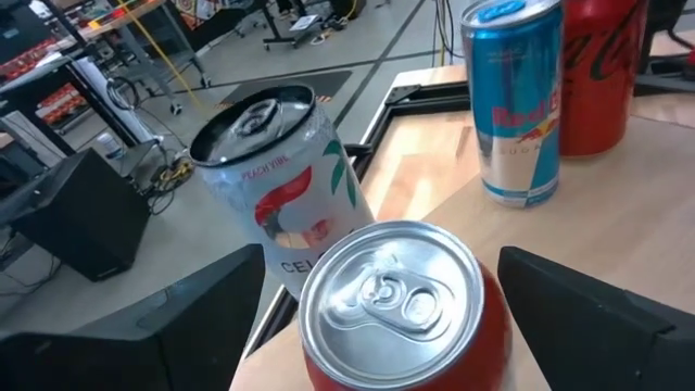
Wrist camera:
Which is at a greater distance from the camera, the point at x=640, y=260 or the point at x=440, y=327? The point at x=640, y=260.
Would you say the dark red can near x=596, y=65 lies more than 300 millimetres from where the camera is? No.
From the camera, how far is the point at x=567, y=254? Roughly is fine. 218 millimetres.
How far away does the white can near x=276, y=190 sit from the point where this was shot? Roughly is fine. 123 millimetres.
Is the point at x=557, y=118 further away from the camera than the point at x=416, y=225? Yes.
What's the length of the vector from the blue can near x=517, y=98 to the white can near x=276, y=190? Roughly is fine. 150 millimetres.
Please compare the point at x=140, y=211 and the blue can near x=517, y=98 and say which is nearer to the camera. The blue can near x=517, y=98.
